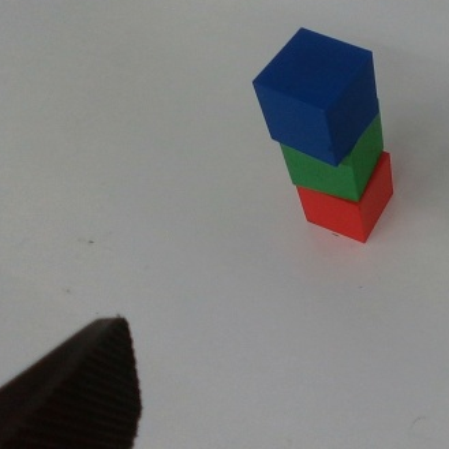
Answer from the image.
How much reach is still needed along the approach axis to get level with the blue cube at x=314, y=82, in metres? 0.250 metres
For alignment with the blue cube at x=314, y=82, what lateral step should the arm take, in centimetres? left by 1.4 centimetres
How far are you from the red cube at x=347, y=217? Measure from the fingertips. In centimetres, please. 30.8 centimetres
